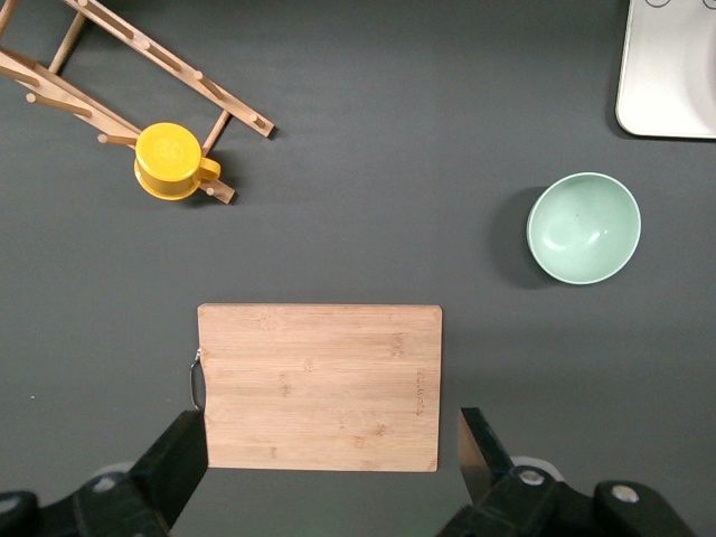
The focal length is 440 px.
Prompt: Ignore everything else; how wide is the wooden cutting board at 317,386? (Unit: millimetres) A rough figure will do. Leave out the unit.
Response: 327

